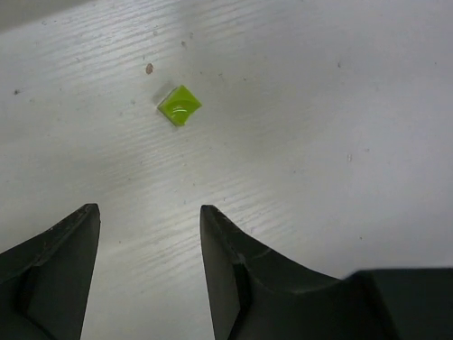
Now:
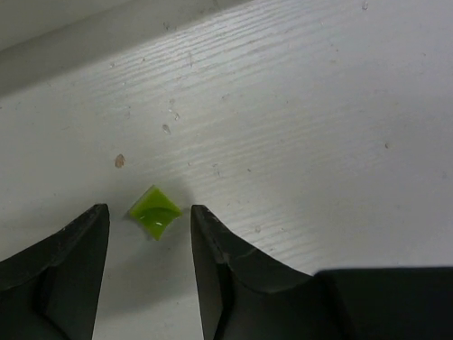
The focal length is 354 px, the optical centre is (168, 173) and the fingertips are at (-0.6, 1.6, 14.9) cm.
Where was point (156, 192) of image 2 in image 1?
[183, 89]
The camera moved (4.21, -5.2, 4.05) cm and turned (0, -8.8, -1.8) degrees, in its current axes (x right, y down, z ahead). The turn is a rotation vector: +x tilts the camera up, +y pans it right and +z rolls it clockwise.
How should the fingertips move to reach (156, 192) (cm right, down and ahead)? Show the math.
Same point in image 1: (183, 89)
Lens distortion: small
Without the rotation = (183, 89) rotated by (0, 8.8, 1.8) degrees = (241, 89)
Parallax in y = 89 - 192 = -103 px
Pixels from centre = 89 - 173 = -84 px
Depth = (focal length · move down - pixels from centre · move ahead) / parallax = (354 · (-5.2) - (-84) · 4.05) / (-103) = (-1840.8 - (-340.2)) / (-103) = -1500.6 / (-103) = 14.6 cm
Right of the camera = (x - centre x) · depth / focal length = (156 - 168) · 14.6 / 354 = -0.5 cm
Down from the camera = (y - centre y) · depth / focal length = (192 - 173) · 14.6 / 354 = 0.8 cm
From the fingertips = (right, down, depth) - fingertips = (-0.5, 0.8, 14.6) - (-0.6, 1.6, 14.9) = (0.1, -0.8, -0.3) cm
Between the fingers? yes
